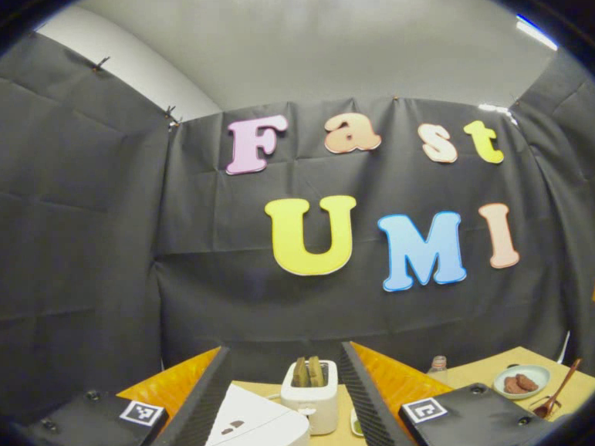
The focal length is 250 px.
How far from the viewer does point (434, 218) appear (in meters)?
0.662

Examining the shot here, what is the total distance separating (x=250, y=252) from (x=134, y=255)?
375 millimetres

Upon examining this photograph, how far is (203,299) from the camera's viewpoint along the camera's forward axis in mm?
702

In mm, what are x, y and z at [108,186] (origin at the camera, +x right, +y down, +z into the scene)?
(-560, -137, 572)

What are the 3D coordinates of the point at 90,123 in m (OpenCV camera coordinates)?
(-0.609, -0.362, 0.485)

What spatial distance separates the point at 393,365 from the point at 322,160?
72.5 centimetres

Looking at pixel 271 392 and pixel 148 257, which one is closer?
pixel 271 392

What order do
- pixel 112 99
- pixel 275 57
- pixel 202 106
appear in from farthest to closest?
pixel 202 106
pixel 275 57
pixel 112 99

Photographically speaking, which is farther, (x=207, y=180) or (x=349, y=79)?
(x=349, y=79)

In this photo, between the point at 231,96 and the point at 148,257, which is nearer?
the point at 148,257

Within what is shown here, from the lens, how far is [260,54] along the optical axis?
1.767 meters

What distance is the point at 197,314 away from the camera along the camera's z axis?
2.264 ft

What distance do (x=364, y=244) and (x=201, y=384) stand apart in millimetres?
630

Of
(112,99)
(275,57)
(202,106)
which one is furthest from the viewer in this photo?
(202,106)

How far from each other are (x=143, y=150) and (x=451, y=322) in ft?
4.066

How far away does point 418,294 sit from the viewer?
0.624 metres

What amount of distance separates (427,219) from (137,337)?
0.970 meters

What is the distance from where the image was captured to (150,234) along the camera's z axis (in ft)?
2.418

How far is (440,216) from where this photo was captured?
0.662 meters

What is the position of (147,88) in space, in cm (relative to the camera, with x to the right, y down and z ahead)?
(-115.8, -125.5, 141.1)

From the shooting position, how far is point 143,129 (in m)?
0.746

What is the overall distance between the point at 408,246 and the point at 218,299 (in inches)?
23.55

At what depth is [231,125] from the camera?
85.1 cm
